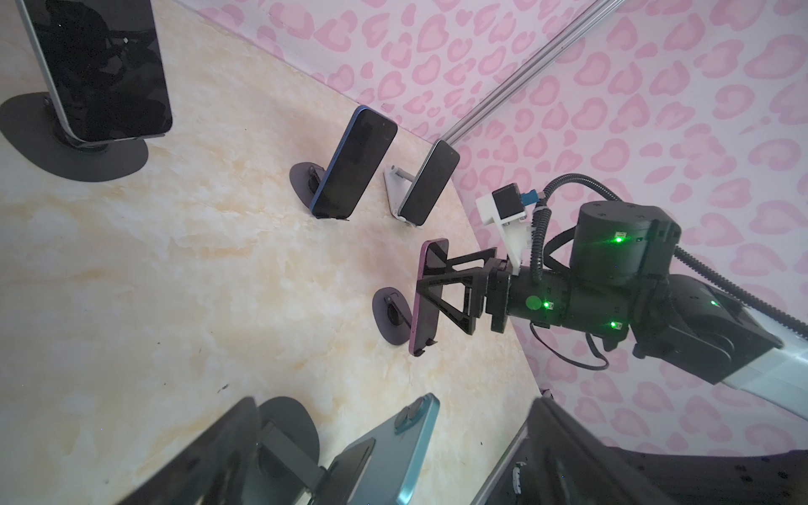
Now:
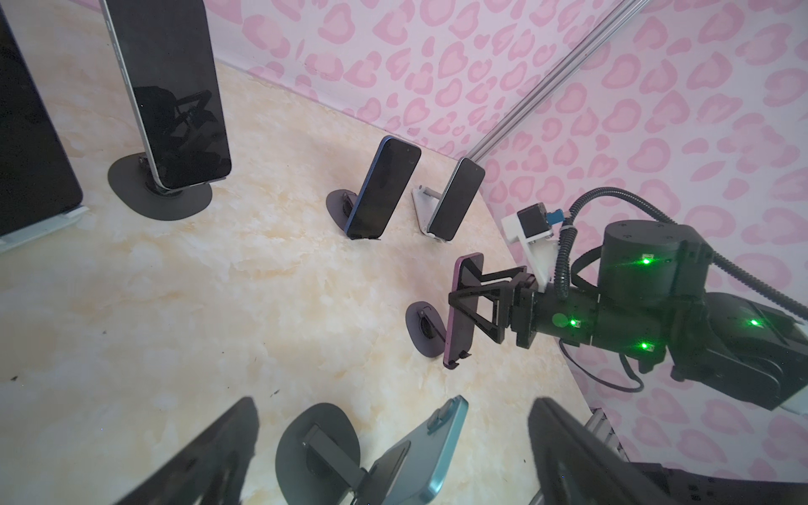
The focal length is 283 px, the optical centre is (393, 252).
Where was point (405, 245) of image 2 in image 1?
[374, 227]
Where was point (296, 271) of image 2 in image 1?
[253, 250]
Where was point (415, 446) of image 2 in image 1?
[381, 445]
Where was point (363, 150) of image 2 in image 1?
[334, 122]
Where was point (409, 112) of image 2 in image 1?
[384, 85]
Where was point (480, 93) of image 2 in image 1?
[458, 74]
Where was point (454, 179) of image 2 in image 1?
[429, 161]
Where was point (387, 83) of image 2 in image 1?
[363, 50]
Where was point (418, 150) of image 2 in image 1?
[394, 126]
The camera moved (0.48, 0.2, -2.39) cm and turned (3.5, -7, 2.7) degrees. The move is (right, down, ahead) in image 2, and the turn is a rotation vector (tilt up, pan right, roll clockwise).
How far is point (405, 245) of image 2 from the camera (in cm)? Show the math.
In image 1: (374, 227)
Lens distortion: small
Corrected for the turn = (374, 227) rotated by (-3.5, 7, -2.7) degrees = (408, 244)
Parallax in x = 408 - 405 = 3 px, too small to triangulate
Depth by eye ≈ 51.3 cm
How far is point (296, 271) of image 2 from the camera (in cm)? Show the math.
In image 1: (253, 250)
Lens distortion: small
Corrected for the turn = (253, 250) rotated by (-3.5, 7, -2.7) degrees = (294, 272)
Parallax in x = 294 - 296 = -2 px, too small to triangulate
Depth by eye ≈ 35.3 cm
